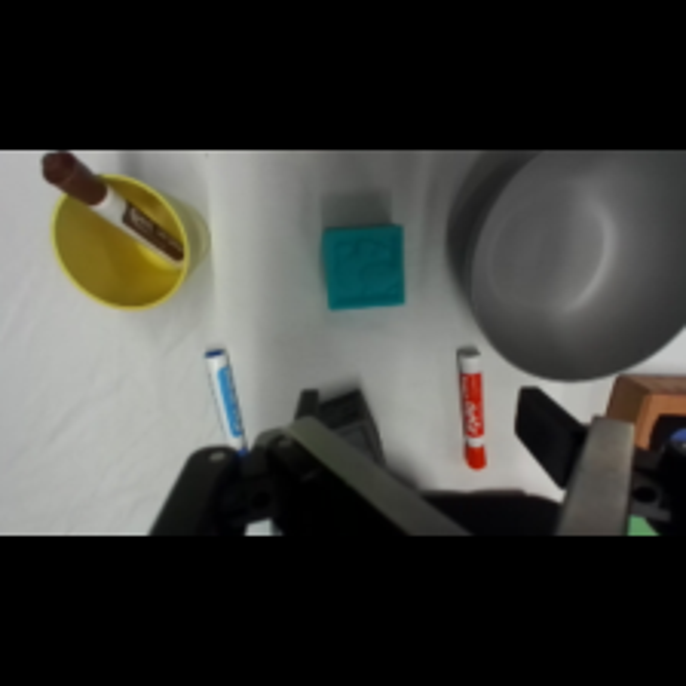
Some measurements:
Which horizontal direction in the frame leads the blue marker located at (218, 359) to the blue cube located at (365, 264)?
right

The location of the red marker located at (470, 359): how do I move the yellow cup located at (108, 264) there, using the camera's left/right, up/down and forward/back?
right: 277 millimetres / down: 69 millimetres / forward: 66 millimetres

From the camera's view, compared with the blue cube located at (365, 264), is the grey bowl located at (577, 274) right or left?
right

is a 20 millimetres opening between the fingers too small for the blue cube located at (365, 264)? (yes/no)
yes

